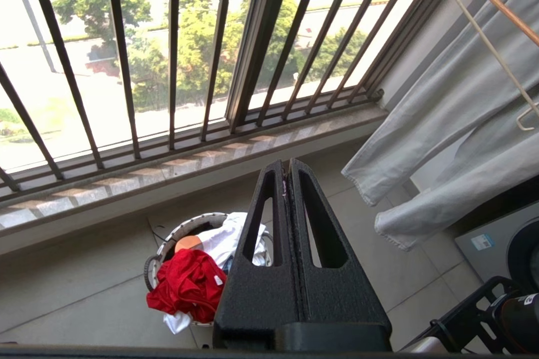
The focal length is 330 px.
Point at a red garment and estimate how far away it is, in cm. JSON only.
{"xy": [188, 290], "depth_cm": 92.9}
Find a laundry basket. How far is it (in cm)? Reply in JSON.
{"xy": [208, 221], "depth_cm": 116.9}
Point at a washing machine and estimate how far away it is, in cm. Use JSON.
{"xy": [518, 248], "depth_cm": 142.4}
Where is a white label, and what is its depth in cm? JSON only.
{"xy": [481, 241], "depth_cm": 160.9}
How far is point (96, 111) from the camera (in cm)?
98.4
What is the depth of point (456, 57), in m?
0.79
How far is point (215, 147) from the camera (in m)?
1.38
